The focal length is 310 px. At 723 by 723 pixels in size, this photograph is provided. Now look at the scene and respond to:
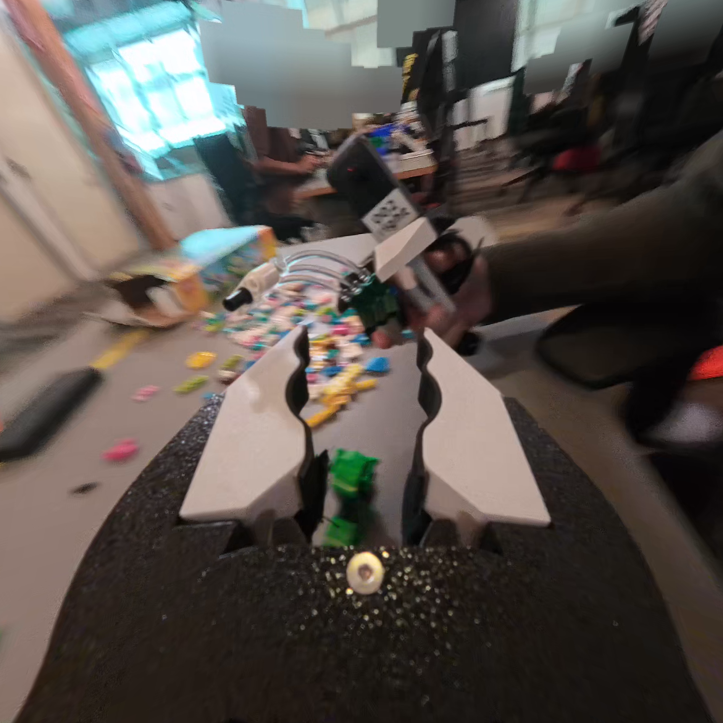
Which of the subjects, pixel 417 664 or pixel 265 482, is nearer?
pixel 417 664

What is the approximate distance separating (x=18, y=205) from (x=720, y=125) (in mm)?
5561

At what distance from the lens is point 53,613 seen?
197 mm

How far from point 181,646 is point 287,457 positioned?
3.6cm

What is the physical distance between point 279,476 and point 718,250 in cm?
34.3

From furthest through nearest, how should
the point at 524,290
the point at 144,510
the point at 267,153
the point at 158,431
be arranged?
the point at 267,153, the point at 158,431, the point at 524,290, the point at 144,510

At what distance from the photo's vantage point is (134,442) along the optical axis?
304 millimetres

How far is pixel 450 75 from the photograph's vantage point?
7.192ft

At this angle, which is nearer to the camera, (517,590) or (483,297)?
(517,590)

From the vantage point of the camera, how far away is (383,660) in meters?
0.041

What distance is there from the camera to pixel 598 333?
0.869ft

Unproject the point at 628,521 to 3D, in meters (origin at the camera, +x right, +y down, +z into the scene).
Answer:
(0.149, 0.089, 0.172)

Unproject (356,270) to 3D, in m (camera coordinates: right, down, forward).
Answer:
(-0.003, -0.058, 0.192)

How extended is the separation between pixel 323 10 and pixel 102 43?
3.229 metres

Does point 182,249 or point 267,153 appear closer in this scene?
point 182,249

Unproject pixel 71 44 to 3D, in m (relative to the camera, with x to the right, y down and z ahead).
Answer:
(-3.464, -3.796, 3.642)

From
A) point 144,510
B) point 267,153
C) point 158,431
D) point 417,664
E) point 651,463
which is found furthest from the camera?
point 267,153

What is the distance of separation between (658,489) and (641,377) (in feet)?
0.305

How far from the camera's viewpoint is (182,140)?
4.405 meters

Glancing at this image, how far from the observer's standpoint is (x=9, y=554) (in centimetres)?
23.5

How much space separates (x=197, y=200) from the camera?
3914 millimetres

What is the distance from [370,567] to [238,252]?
2.091 feet

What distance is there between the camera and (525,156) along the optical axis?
399.8 cm
